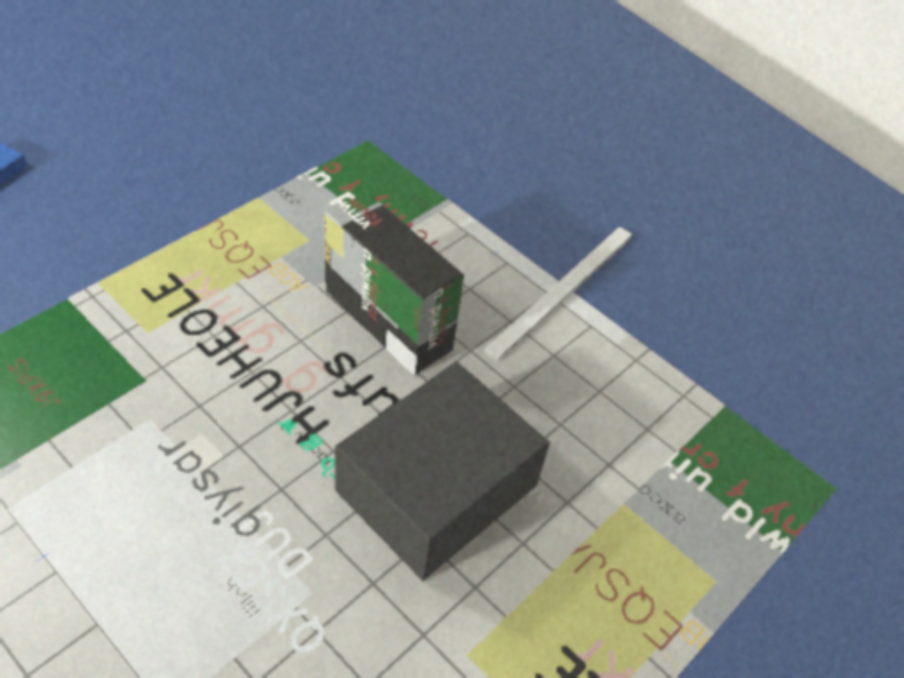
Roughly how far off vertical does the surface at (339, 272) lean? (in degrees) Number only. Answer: 0
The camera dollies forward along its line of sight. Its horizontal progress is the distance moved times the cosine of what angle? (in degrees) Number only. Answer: 50
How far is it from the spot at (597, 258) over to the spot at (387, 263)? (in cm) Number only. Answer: 14.8
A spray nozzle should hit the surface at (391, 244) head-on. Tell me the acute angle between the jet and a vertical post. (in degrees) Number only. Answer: 0
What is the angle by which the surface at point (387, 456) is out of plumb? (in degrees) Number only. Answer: 90
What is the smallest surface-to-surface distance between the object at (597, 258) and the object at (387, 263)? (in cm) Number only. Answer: 1.6
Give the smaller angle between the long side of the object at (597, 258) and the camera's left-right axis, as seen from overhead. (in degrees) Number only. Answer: 50
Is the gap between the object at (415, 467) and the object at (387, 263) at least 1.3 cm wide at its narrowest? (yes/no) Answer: yes
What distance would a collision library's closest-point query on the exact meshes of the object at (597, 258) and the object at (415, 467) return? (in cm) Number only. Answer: 3.9
